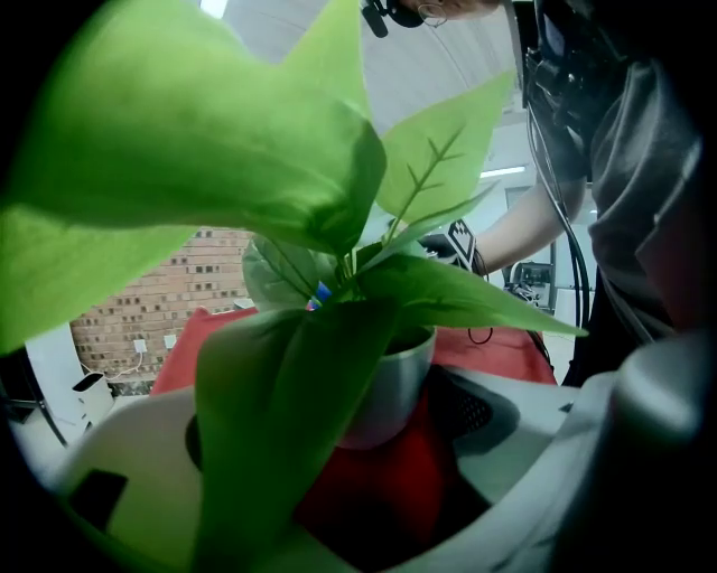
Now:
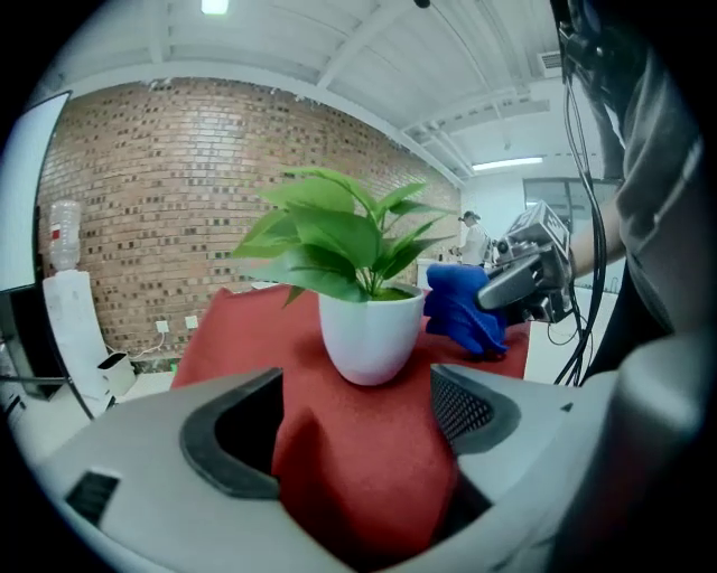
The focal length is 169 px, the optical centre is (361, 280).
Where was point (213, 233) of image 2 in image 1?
[194, 246]
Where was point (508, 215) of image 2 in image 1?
[491, 224]
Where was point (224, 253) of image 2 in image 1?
[206, 267]
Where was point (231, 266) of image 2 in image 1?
[212, 281]
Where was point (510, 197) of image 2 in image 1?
[493, 206]
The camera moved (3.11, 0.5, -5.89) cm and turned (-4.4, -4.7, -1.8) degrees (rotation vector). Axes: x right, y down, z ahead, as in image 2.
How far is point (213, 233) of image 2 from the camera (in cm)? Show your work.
In image 1: (194, 246)
Lens distortion: too large to triangulate
Estimated depth: about 106.8 cm
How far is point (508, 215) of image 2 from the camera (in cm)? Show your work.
In image 1: (491, 224)
Lens distortion: too large to triangulate
Estimated depth: about 311.2 cm
